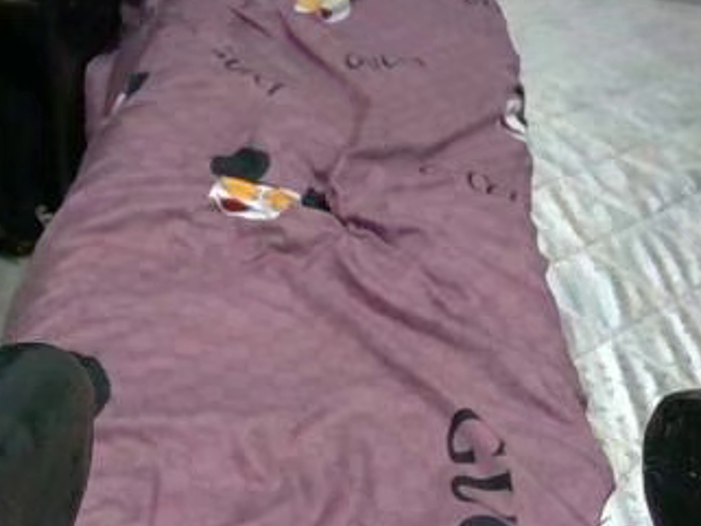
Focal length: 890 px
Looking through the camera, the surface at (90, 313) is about 63.5cm away.
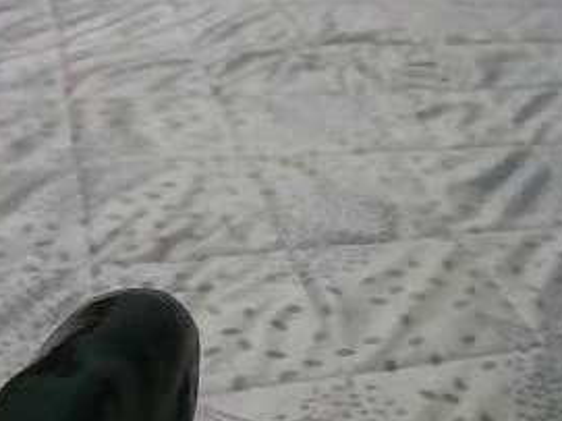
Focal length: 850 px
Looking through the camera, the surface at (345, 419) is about 33.6cm away.
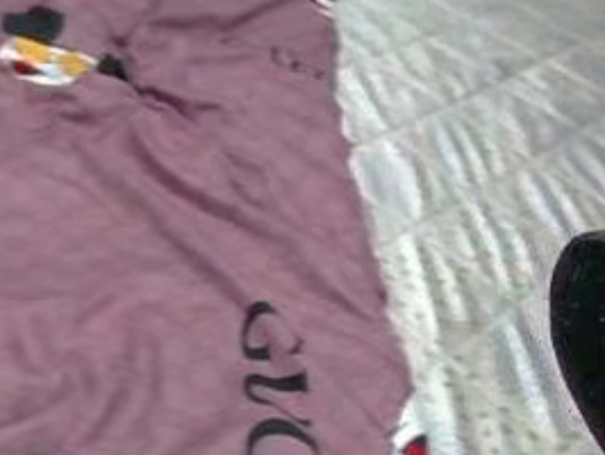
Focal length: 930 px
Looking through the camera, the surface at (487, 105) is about 89.4cm away.
